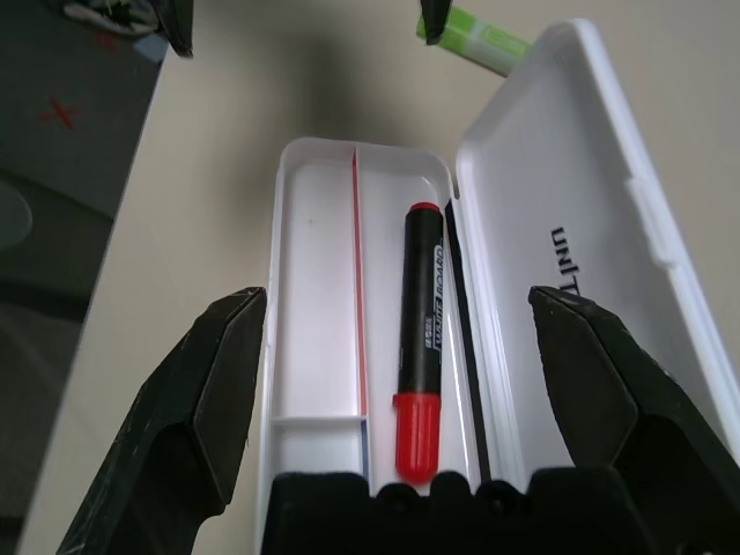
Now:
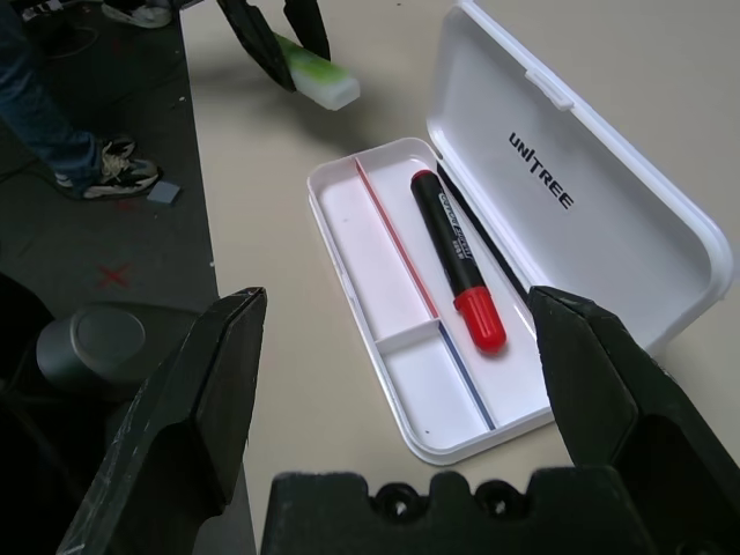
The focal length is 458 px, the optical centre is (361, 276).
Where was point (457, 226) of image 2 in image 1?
[439, 297]
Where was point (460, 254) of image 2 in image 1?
[428, 341]
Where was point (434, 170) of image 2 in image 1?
[442, 209]
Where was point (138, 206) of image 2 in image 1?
[119, 50]
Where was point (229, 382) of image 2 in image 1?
on the gripper
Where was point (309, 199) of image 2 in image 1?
[277, 174]
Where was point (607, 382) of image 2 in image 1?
on the gripper
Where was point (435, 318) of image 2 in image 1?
[361, 414]
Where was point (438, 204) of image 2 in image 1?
[430, 258]
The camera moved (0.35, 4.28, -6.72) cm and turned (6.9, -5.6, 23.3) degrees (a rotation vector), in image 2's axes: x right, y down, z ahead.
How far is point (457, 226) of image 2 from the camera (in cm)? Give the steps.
Same point in image 1: (439, 297)
Lens distortion: small
With the camera's turn undone = (439, 297) rotated by (-6.9, 5.6, -23.3) degrees = (499, 309)
Parallax in y = 309 - 226 = 83 px
Pixels from centre = 309 - 276 = 33 px
Depth = (focal length * move down - pixels from centre * move ahead) / parallax = (458 * 4.28 - 33 * (-6.72)) / 83 = (1960.24 - (-221.76)) / 83 = 2182 / 83 = 26.3 cm
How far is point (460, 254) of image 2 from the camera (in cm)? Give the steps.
Same point in image 1: (428, 341)
Lens distortion: small
With the camera's turn undone = (428, 341) rotated by (-6.9, 5.6, -23.3) degrees = (508, 356)
Parallax in y = 356 - 254 = 102 px
Pixels from centre = 356 - 276 = 80 px
Depth = (focal length * move down - pixels from centre * move ahead) / parallax = (458 * 4.28 - 80 * (-6.72)) / 102 = (1960.24 - (-537.6)) / 102 = 2497.84 / 102 = 24.5 cm
